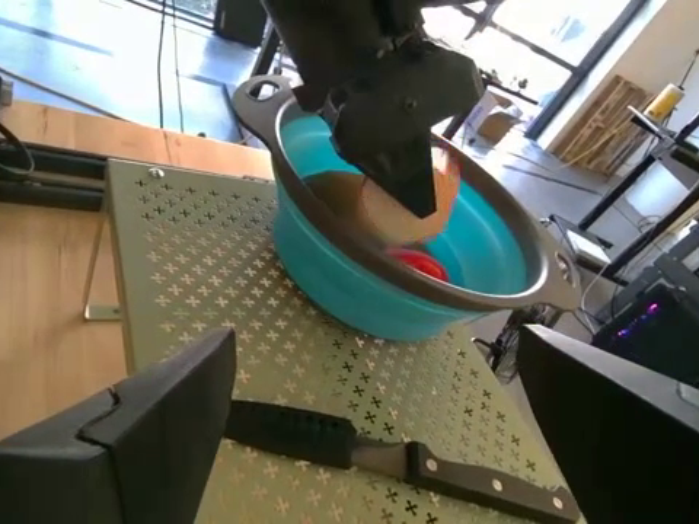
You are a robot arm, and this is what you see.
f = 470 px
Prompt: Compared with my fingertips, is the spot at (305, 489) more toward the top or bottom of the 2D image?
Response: bottom

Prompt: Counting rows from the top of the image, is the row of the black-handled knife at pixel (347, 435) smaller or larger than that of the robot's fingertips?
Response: larger

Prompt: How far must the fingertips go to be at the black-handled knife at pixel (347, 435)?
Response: 13.2 centimetres

